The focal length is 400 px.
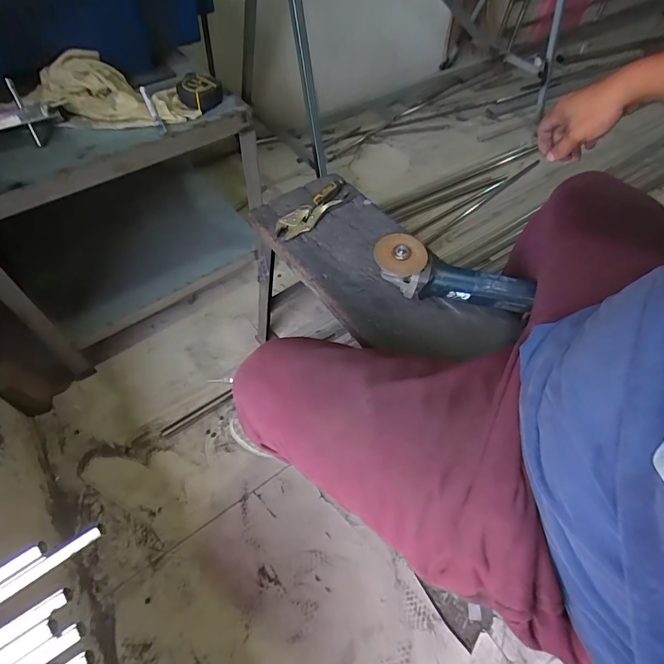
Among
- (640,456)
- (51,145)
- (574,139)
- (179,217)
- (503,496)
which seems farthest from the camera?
(179,217)

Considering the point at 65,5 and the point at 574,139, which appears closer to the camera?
the point at 574,139

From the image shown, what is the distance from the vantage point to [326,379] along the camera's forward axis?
46.6 centimetres

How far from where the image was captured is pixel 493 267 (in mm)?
1268

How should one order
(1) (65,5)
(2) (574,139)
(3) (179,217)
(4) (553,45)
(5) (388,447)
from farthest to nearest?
(4) (553,45) → (3) (179,217) → (1) (65,5) → (2) (574,139) → (5) (388,447)

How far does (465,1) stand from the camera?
1458 millimetres

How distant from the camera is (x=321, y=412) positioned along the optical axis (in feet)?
1.49

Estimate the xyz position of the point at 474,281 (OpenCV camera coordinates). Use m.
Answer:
(0.245, -0.087, 0.697)

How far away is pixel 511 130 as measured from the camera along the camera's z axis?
1570 mm

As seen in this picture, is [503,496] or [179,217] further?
[179,217]

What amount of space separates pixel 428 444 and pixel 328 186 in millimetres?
626

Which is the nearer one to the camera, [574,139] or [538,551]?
[538,551]

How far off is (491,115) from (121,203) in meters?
1.38

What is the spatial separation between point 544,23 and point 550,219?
1543 millimetres

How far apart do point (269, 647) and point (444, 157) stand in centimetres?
157.2

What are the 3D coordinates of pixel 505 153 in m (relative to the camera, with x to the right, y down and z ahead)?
(0.651, -0.675, 1.525)

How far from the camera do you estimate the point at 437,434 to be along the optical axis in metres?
0.44

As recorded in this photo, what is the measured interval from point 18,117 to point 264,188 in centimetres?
86.3

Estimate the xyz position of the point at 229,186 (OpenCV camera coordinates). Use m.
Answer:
(-0.342, -0.485, 1.330)

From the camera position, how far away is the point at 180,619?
787 mm

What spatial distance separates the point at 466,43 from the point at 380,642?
71.42 inches

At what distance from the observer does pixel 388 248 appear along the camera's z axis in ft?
2.26

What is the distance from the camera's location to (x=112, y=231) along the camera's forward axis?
0.99 m
